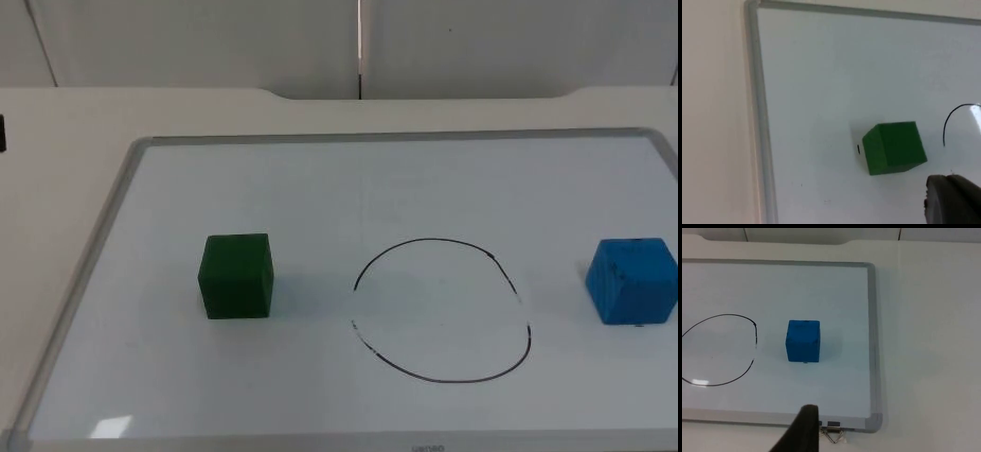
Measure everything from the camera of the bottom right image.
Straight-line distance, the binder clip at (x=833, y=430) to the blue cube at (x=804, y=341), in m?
The distance is about 0.135 m.
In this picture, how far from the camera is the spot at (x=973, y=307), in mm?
It's about 544 mm away.
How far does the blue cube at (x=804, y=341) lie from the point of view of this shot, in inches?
Estimated at 16.8 in.
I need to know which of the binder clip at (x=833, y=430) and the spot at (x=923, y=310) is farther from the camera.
The more distant is the spot at (x=923, y=310).
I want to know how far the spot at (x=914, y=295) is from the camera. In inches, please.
It's 22.6 in away.
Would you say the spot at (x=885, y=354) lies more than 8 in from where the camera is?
yep
